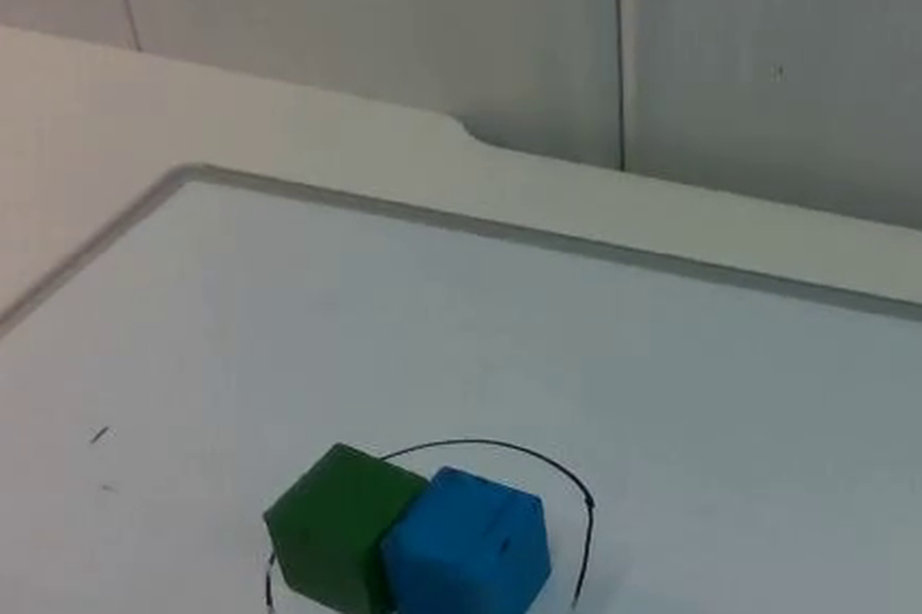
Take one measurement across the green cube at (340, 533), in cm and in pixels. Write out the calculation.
True span ≈ 6.7 cm
Opposite edges: (313, 599), (372, 456)
Apparent span = sqrt((372 - 313)^2 + (599 - 456)^2) = 155 px
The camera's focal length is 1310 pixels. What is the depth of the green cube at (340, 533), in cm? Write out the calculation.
Distance = focal length * true span / apparent span = 1310 * 6.7 / 155 = 56.6 cm
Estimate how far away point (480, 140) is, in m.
0.896
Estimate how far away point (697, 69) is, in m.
0.836
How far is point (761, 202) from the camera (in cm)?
83.2
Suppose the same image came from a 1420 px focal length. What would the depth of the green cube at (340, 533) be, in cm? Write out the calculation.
Distance = focal length * true span / apparent span = 1420 * 6.7 / 155 = 61.4 cm
